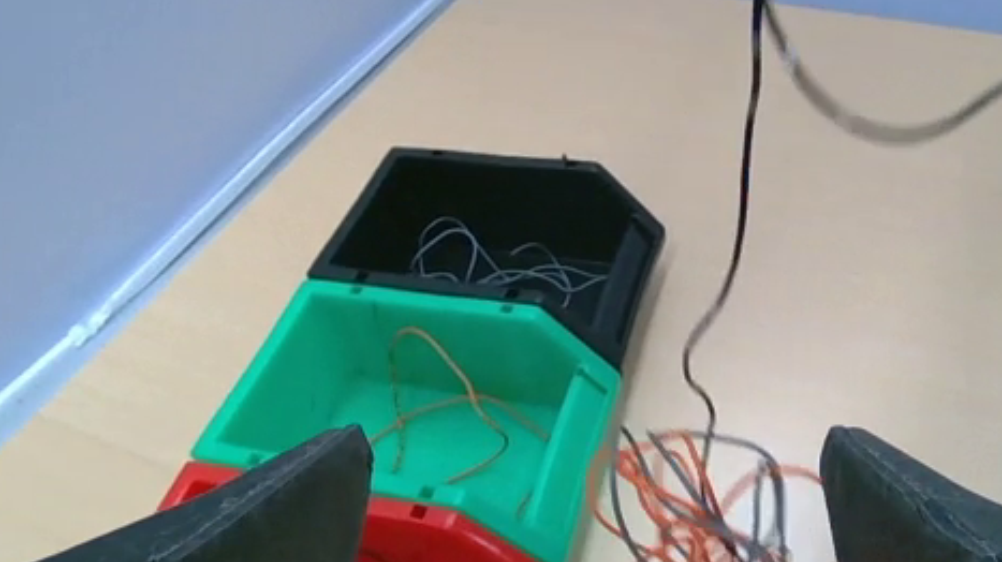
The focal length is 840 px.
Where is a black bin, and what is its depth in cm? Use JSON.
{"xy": [569, 243], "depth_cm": 55.5}
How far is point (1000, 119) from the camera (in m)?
0.64
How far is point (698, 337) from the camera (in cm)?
52.1
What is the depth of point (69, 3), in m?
0.52
